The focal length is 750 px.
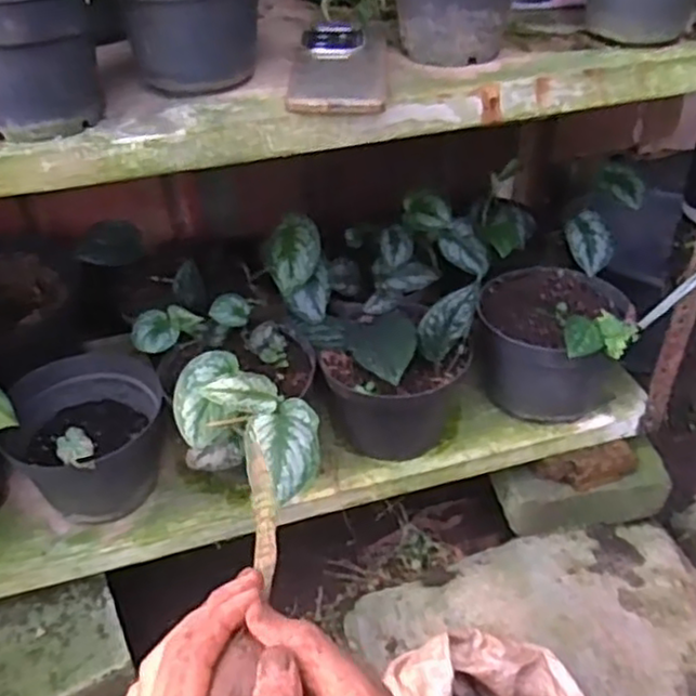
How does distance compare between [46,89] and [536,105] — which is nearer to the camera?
[46,89]

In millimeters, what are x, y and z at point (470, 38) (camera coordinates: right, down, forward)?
(100, -255, 613)

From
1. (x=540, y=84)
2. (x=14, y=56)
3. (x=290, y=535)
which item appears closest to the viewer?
(x=14, y=56)

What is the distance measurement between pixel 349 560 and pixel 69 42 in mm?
783

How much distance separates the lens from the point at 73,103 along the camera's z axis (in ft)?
1.740

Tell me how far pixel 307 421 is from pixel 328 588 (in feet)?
1.536

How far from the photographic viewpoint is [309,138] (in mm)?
577

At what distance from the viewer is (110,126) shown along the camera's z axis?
0.564 metres

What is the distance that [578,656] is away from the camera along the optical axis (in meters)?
0.855

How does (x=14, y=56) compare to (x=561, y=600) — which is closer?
(x=14, y=56)

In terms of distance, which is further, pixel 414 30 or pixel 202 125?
pixel 414 30

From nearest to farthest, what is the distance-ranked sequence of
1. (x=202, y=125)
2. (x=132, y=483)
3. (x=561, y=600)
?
(x=202, y=125)
(x=132, y=483)
(x=561, y=600)

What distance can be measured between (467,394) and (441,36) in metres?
0.484

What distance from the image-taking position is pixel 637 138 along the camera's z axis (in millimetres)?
1258

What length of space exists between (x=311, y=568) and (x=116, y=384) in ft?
1.300

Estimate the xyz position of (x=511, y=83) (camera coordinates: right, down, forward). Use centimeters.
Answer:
(13.1, -21.3, 60.2)

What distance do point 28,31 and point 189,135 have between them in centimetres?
12.5

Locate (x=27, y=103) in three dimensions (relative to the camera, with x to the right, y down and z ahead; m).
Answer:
(-0.224, -0.171, 0.513)

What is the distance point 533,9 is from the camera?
2.486 ft

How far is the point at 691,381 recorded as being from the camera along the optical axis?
4.042 ft

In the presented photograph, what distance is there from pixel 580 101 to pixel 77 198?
0.646 meters

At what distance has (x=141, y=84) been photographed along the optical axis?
61.1cm

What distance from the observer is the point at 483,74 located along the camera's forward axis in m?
0.621
